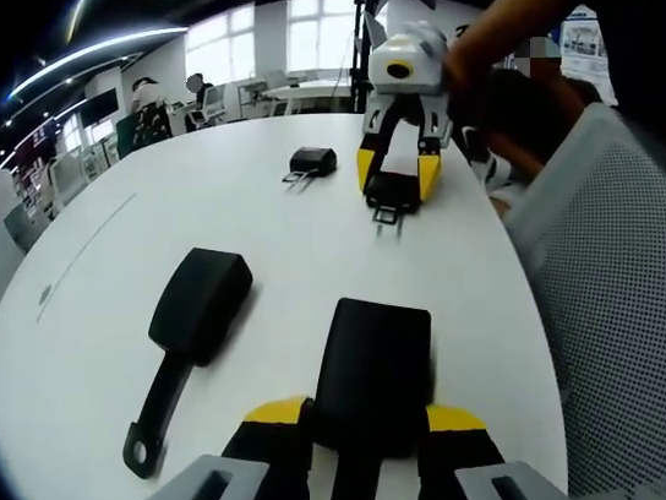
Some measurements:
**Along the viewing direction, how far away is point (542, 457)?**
7.0cm

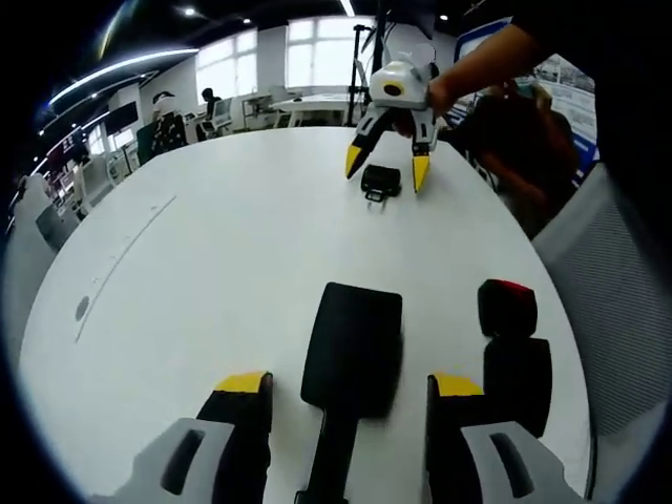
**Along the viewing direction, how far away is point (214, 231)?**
21.8cm

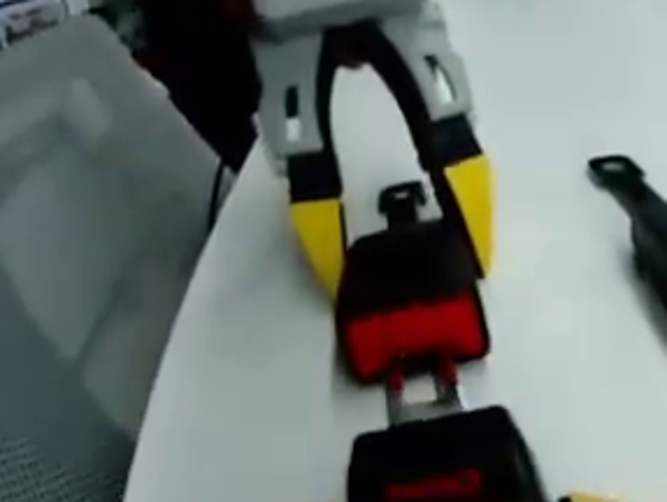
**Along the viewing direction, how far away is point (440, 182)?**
20.4cm

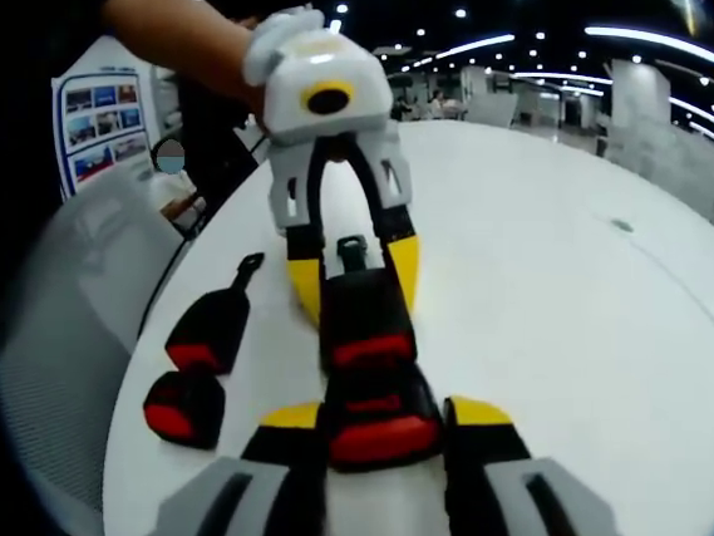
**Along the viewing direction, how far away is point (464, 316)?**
16.5cm

